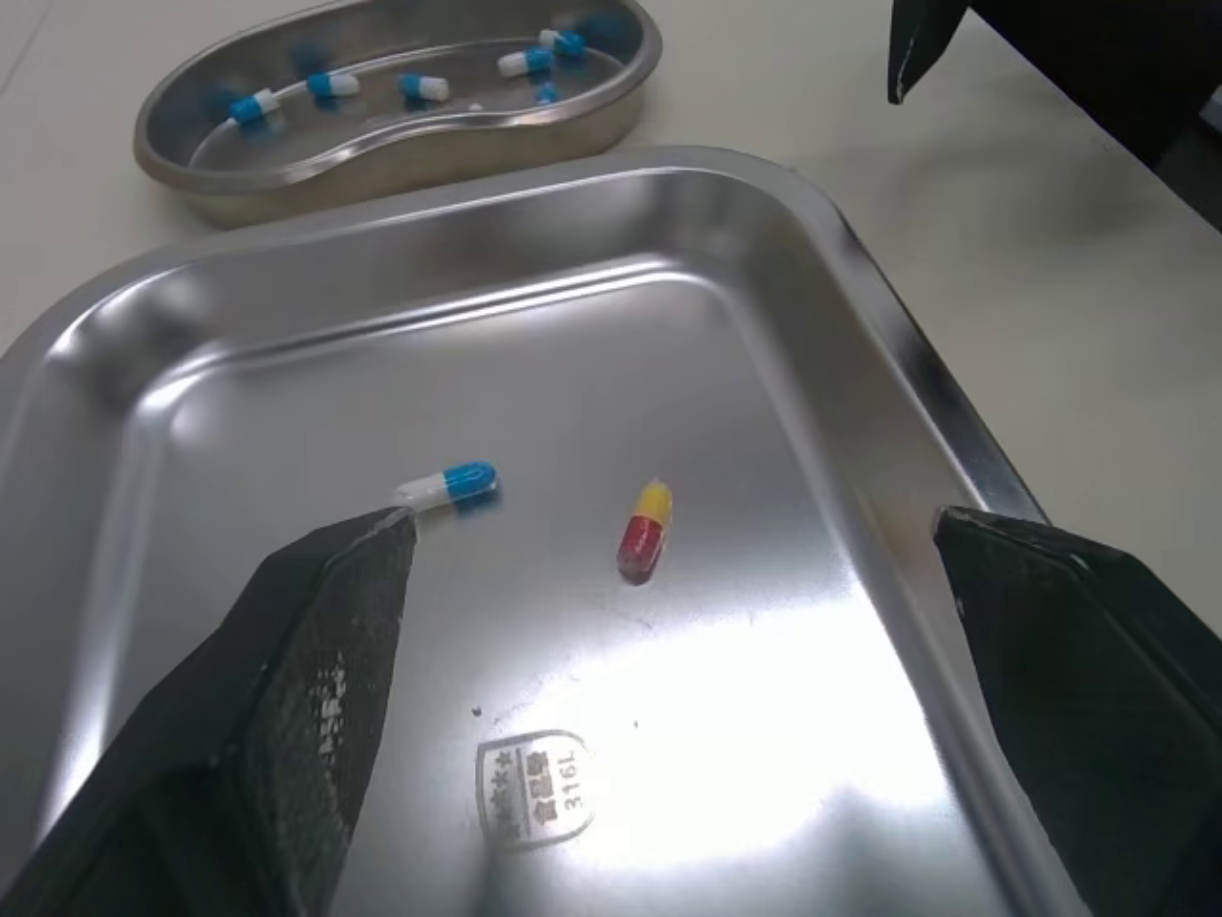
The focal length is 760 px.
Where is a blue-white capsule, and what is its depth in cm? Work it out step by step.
Position in the image: (461, 482)
Edges: (395, 500), (495, 473)
Apparent size = √((495 − 395)² + (500 − 473)²) = 104 px
True size ≈ 2.4 cm
Distance from the camera = focal length × true size ÷ apparent size = 760 × 2.4 ÷ 104 = 17.5 cm
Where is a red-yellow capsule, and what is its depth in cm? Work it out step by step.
Position in the image: (652, 516)
Edges: (630, 579), (662, 483)
Apparent size = √((662 − 630)² + (579 − 483)²) = 101 px
True size ≈ 2.2 cm
Distance from the camera = focal length × true size ÷ apparent size = 760 × 2.2 ÷ 101 = 16.6 cm
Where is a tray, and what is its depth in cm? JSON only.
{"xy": [596, 325], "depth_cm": 20.4}
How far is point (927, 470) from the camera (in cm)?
15.1
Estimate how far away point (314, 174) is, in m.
0.223
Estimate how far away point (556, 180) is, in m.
0.208
